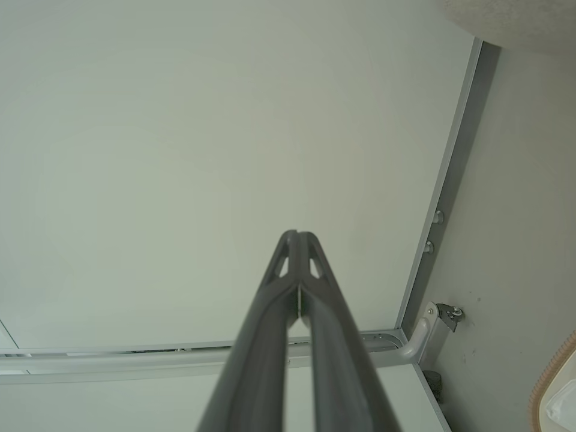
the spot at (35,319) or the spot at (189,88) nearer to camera spot at (189,88)
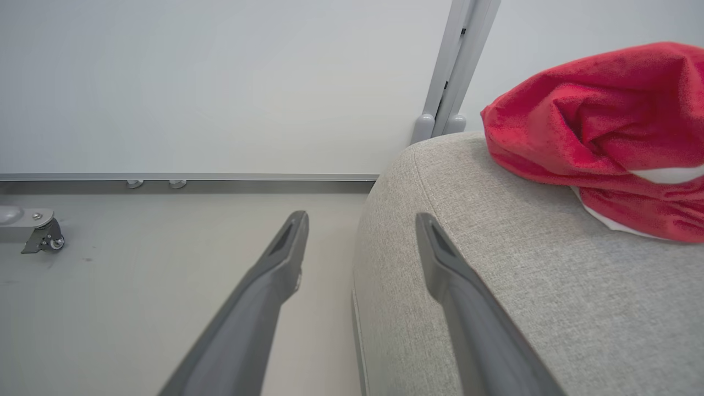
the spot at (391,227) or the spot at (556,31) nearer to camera spot at (391,227)
